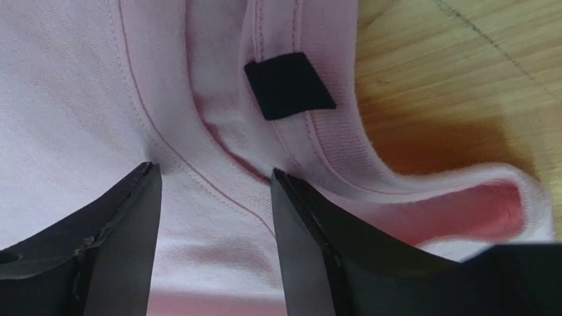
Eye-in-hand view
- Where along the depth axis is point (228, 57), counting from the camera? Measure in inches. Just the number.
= 4.7
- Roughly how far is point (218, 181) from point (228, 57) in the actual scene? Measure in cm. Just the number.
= 5.2
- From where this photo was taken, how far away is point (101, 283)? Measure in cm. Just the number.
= 7.8
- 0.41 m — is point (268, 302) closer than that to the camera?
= Yes.
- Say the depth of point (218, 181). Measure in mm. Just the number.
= 156
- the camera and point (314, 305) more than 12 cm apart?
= No.
